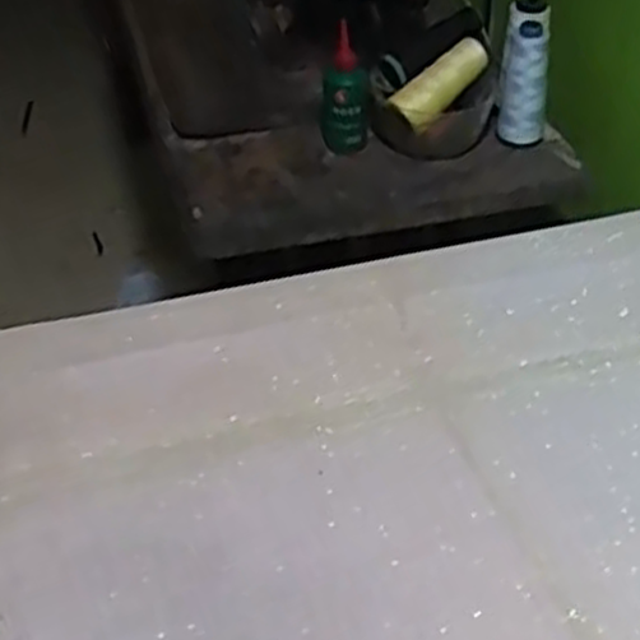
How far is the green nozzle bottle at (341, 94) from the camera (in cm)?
90.5
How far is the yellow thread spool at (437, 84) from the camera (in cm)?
92.6
